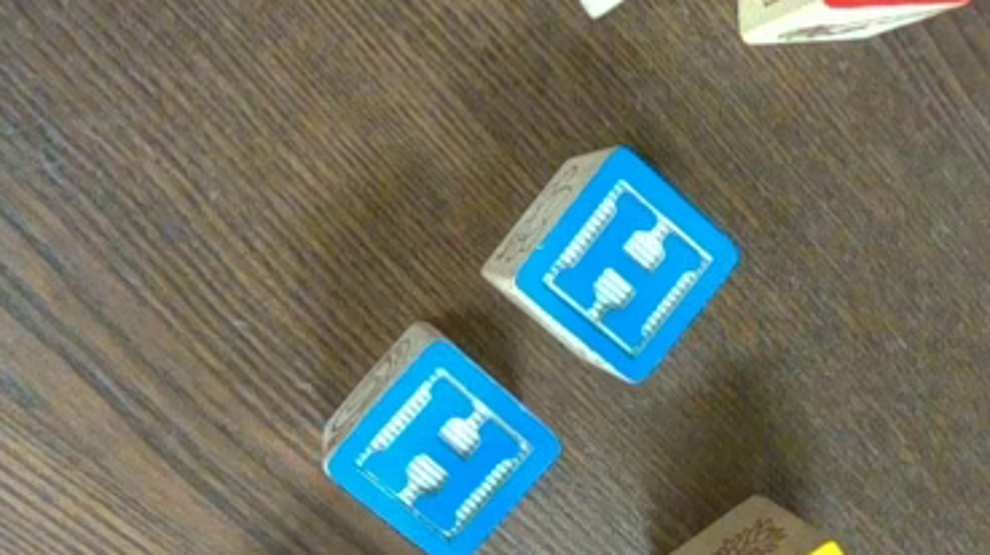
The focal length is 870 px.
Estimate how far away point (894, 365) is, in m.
0.197
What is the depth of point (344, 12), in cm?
16.1
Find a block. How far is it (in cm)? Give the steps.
Location: (610, 264)
Opposite edges: (555, 333), (672, 189)
Size in the image = sqrt((672 - 555)**2 + (333 - 189)**2) = 186 px
Real size ~ 3.1 cm
Depth = focal length * real size / size in the image = 870 * 3.1 / 186 = 14.5 cm
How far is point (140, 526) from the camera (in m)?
0.170
